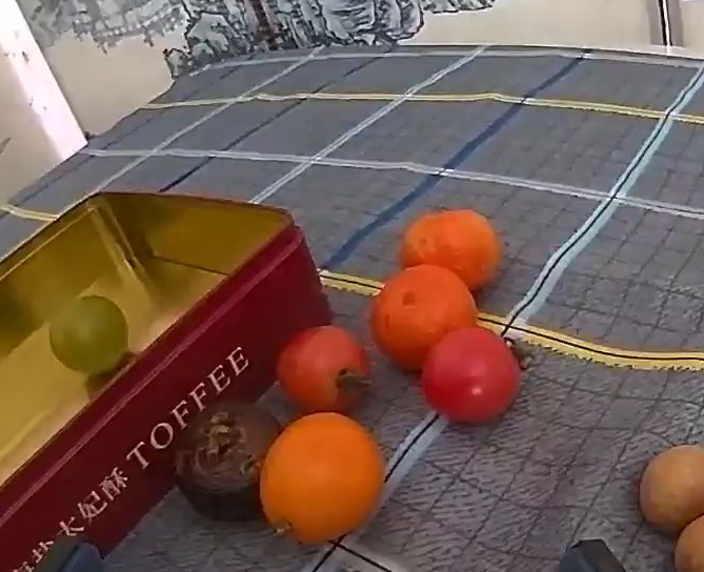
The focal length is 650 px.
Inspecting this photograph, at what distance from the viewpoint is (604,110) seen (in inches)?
15.19

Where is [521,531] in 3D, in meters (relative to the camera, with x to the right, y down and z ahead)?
(0.050, 0.070, 0.173)

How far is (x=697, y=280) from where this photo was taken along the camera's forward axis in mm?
236

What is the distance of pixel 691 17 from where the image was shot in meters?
0.551

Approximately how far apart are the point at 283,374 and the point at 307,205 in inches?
6.65

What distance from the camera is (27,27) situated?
3.229ft

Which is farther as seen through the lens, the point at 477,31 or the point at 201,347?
the point at 477,31

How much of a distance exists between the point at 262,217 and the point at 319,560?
15.0 centimetres

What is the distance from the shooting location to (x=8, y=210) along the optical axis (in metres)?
0.572

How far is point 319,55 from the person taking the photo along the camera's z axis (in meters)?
0.675

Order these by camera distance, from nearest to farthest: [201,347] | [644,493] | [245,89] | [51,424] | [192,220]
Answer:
1. [644,493]
2. [201,347]
3. [51,424]
4. [192,220]
5. [245,89]

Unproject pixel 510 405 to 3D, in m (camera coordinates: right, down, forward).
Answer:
(0.055, 0.040, 0.215)

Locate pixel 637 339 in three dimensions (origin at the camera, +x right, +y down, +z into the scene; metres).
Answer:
(0.104, 0.017, 0.221)

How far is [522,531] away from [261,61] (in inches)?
26.12

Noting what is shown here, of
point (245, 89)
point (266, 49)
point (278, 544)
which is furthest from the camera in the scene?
point (266, 49)

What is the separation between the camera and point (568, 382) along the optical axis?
0.708 ft

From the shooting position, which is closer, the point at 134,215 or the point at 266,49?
the point at 134,215

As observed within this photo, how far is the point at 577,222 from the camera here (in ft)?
0.957

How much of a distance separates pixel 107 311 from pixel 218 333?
0.294 feet

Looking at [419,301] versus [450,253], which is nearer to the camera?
[419,301]

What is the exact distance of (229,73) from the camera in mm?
724

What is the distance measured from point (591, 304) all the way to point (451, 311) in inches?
2.46

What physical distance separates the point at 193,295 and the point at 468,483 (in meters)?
0.187
